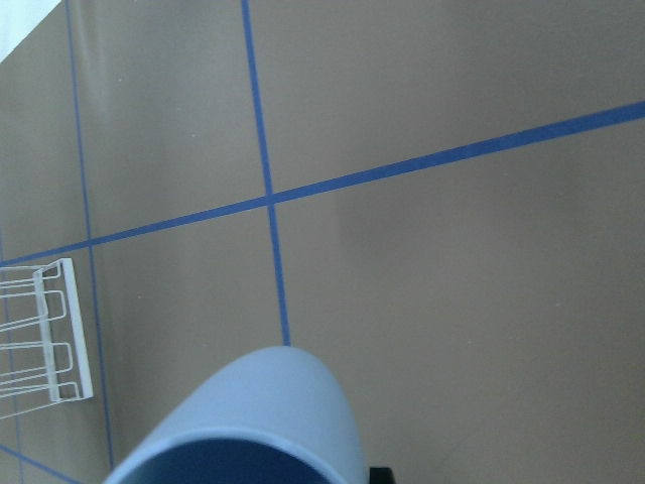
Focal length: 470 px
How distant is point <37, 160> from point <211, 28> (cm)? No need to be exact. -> 51 centimetres.
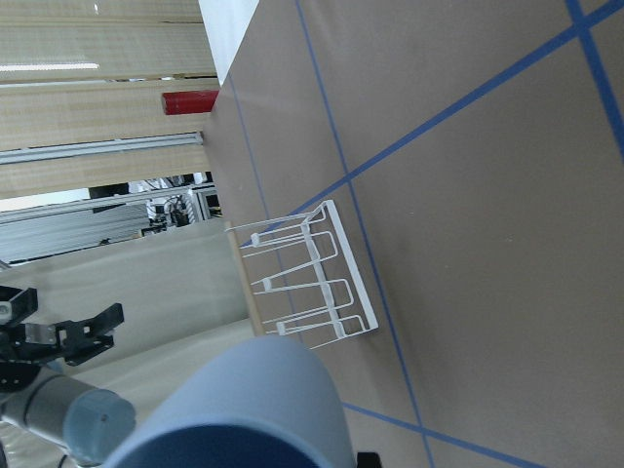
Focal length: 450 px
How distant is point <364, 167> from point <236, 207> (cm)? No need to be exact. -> 56 centimetres.
